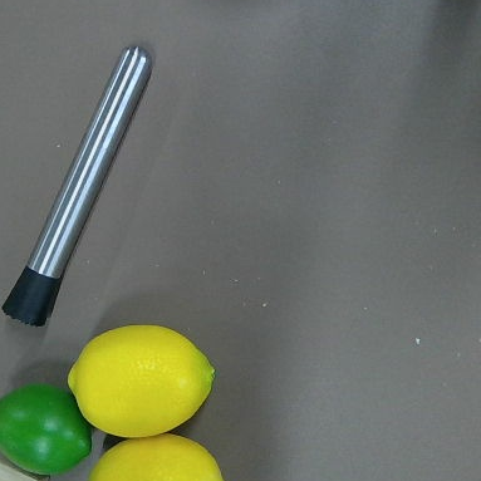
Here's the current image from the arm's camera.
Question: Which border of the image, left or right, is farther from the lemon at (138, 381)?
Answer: right

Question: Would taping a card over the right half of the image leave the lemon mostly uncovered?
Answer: yes

